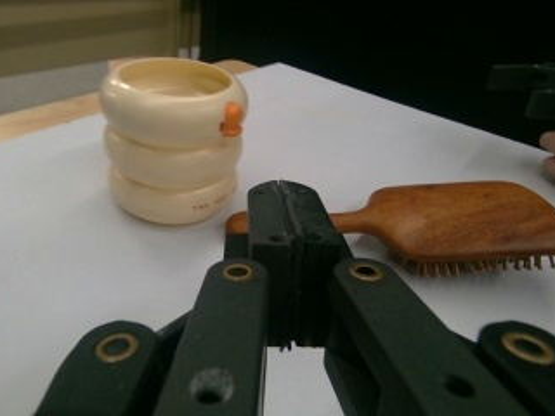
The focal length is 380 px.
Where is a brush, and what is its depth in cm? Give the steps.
Pixel: (470, 215)
Edges: (451, 182), (455, 274)
Size in pixels = sqrt((455 - 451)**2 + (274 - 182)**2) = 92 px
Actual size ~ 6.9 cm
Depth = focal length * actual size / size in pixels = 380 * 6.9 / 92 = 28.5 cm
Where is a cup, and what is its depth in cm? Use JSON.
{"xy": [170, 137], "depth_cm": 23.7}
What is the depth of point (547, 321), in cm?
25.2
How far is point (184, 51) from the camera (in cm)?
188.6
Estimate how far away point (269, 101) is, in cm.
50.8
